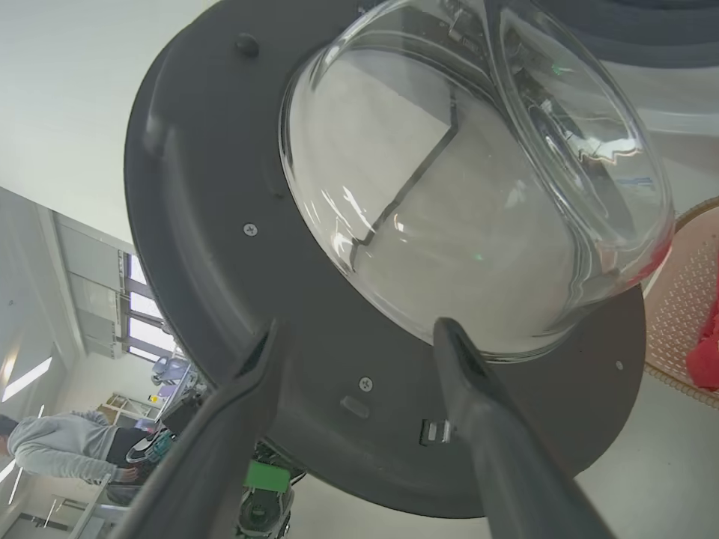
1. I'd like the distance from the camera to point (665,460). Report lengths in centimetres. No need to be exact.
I'd estimate 47cm.
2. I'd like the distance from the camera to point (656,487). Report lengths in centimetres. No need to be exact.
I'd estimate 47cm.
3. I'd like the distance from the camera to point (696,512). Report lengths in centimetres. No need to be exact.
I'd estimate 42cm.
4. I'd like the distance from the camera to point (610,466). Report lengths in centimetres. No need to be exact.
I'd estimate 54cm.
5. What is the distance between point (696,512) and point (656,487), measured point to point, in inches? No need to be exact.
roughly 2in
